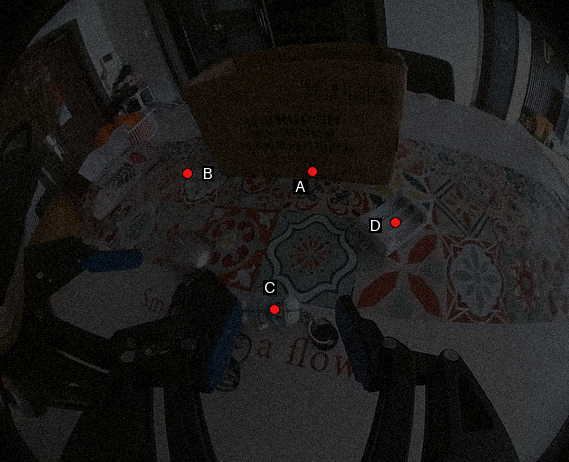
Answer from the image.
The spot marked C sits 16.2 centimetres from the camera.
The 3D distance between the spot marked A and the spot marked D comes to 11.6 centimetres.
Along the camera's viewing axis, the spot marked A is 25.6 centimetres out.
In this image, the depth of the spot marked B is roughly 33.3 centimetres.
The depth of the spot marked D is 20.4 centimetres.
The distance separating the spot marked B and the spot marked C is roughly 28.9 centimetres.
